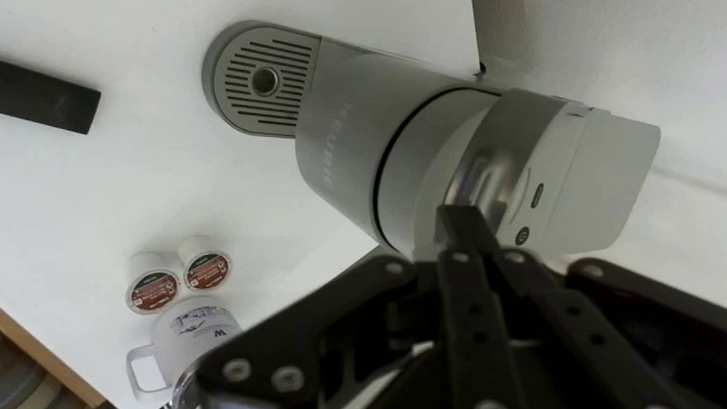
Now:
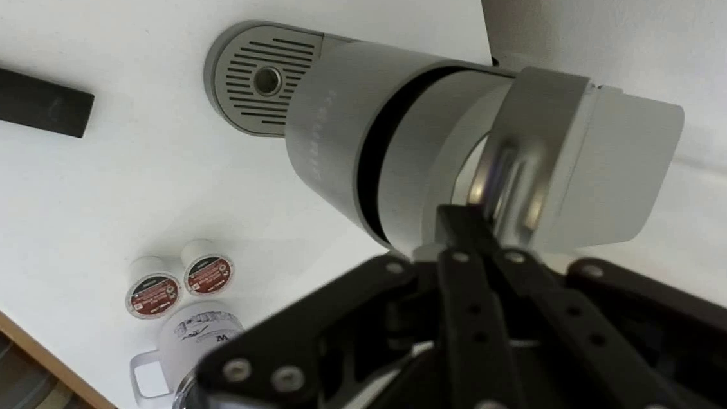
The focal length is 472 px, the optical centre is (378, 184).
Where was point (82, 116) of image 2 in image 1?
[88, 112]
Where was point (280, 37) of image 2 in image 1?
[279, 39]
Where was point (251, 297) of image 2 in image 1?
[244, 292]
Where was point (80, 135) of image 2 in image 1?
[85, 131]
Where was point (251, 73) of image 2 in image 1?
[249, 73]
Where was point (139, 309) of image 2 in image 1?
[139, 304]
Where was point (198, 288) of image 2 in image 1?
[196, 284]
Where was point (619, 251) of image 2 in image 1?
[589, 249]
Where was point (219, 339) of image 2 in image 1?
[216, 335]
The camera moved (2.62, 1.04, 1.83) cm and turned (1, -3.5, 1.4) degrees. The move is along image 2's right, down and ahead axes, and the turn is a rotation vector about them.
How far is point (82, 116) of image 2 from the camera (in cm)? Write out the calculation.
In image 1: (88, 112)
Lens distortion: small
Corrected for the turn = (88, 112) rotated by (-1, 3.5, -1.4) degrees = (125, 129)
Parallax in x = 125 - 82 = 43 px
Pixels from centre = 125 - 378 = -253 px
Depth = (focal length × move right - pixels from centre × move ahead) / parallax = (472 × 2.62 - (-253) × 1.83) / 43 = (1236.64 - (-462.99)) / 43 = 1699.63 / 43 = 39.5 cm
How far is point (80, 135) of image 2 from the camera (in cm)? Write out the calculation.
In image 1: (85, 131)
Lens distortion: small
Corrected for the turn = (85, 131) rotated by (-1, 3.5, -1.4) degrees = (123, 148)
Parallax in x = 123 - 80 = 43 px
Pixels from centre = 123 - 378 = -255 px
Depth = (focal length × move right - pixels from centre × move ahead) / parallax = (472 × 2.62 - (-255) × 1.83) / 43 = (1236.64 - (-466.65)) / 43 = 1703.29 / 43 = 39.6 cm
